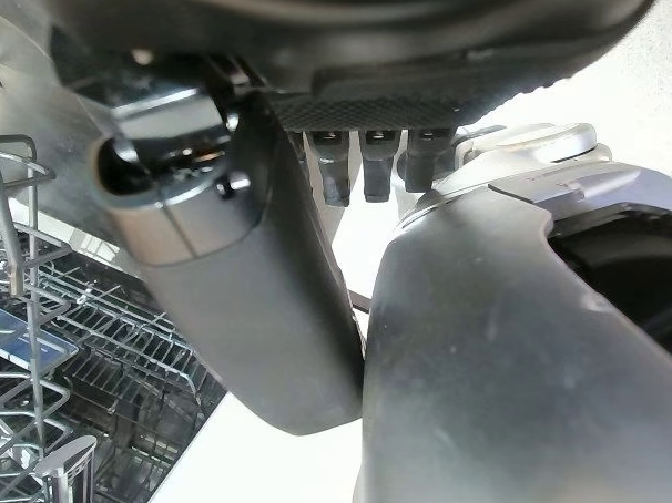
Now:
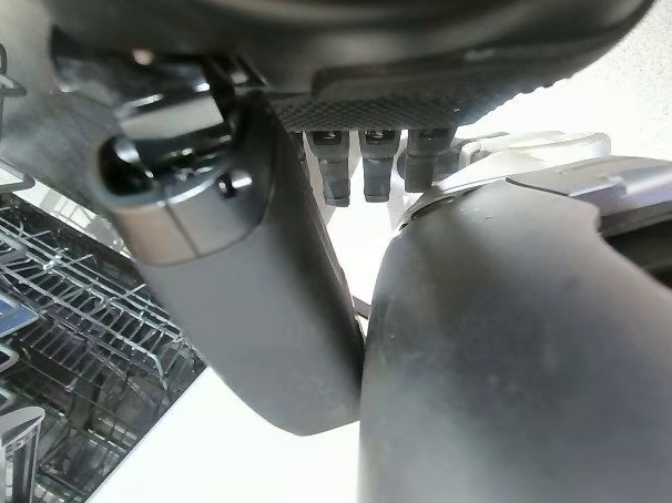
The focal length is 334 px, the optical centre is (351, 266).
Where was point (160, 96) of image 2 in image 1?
moved
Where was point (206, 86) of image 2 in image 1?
moved
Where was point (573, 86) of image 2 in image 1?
hidden
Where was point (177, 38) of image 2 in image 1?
on the gripper
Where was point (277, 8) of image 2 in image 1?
on the gripper
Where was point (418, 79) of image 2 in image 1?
on the gripper
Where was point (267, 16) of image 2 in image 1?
on the gripper
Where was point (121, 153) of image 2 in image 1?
on the gripper
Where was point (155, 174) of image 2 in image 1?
on the gripper
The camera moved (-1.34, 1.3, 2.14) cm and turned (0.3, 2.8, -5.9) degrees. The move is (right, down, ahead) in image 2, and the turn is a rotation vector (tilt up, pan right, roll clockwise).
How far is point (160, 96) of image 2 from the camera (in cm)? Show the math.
Same point in image 1: it moved, so can't triangulate
Depth ≈ 4.9 cm
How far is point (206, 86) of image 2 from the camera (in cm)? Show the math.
Same point in image 1: it moved, so can't triangulate
Depth ≈ 4.9 cm
